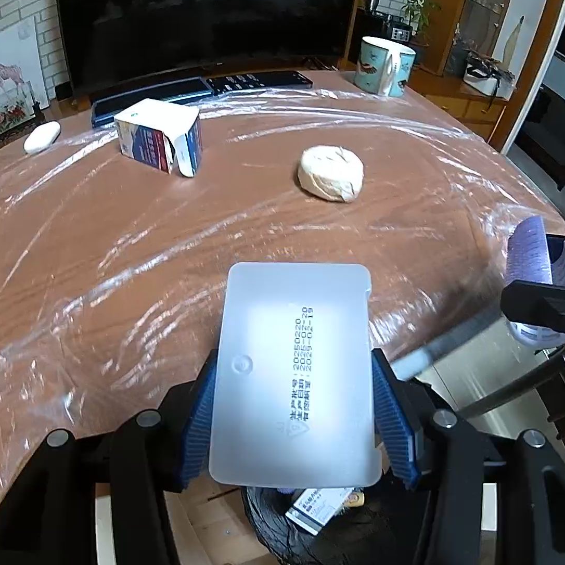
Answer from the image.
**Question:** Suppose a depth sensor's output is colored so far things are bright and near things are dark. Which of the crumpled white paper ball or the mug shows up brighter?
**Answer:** the mug

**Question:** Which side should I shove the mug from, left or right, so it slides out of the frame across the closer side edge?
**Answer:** left

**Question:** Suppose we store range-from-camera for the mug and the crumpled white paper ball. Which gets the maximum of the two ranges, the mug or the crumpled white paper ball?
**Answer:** the mug

